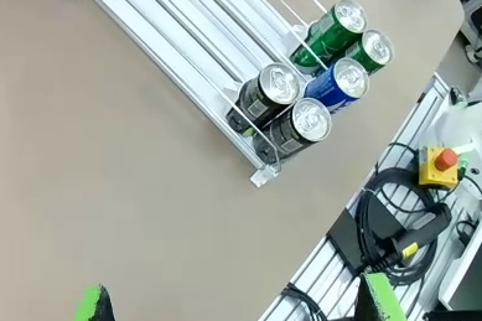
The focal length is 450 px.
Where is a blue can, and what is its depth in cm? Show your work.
Location: (343, 83)
Edges: (326, 69), (350, 103)
Size in the image = sqrt((350 - 326)^2 + (103 - 69)^2) = 42 px
Actual size ≈ 4.9 cm
Distance = focal length * actual size / size in the image = 450 * 4.9 / 42 = 52.5 cm
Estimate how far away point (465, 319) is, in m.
0.617
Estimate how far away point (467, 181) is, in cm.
88.8
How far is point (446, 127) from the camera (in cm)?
88.8
